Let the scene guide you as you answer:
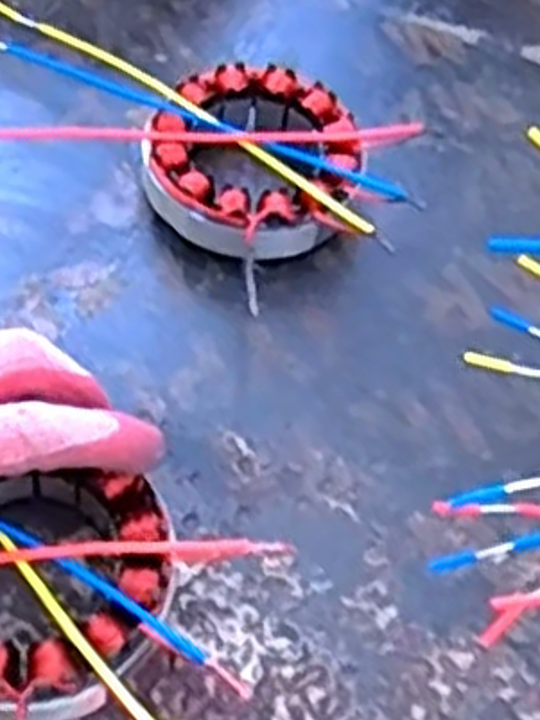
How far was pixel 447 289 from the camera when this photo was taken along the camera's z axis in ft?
1.527

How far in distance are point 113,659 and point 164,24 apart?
0.304 meters

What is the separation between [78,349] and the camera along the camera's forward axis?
0.431 metres

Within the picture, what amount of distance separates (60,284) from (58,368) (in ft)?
0.301

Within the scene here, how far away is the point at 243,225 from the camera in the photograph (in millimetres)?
436

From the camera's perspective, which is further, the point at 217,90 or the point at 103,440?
the point at 217,90

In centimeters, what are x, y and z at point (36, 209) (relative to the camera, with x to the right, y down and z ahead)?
(-9.5, -6.1, 46.5)

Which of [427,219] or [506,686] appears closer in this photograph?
[506,686]

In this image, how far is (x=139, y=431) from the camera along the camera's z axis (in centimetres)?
35.5

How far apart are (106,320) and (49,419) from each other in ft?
0.338

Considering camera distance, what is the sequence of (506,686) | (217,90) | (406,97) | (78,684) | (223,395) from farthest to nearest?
(406,97) > (217,90) > (223,395) > (506,686) > (78,684)

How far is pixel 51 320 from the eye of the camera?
0.436 m

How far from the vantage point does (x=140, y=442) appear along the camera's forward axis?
356mm

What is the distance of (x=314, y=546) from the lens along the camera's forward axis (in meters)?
0.401

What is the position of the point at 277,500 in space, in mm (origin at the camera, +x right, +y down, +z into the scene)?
(2, 47, 409)

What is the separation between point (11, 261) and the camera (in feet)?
1.475

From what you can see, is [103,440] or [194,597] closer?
[103,440]

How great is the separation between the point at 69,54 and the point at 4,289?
5.27 inches

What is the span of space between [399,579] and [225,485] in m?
0.064

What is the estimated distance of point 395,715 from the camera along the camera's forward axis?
373 mm

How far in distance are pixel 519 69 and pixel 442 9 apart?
0.165 ft

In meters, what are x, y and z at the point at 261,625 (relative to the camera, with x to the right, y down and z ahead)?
(-0.004, 0.082, 0.383)

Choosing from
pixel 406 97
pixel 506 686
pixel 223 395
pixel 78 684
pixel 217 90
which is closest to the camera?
pixel 78 684
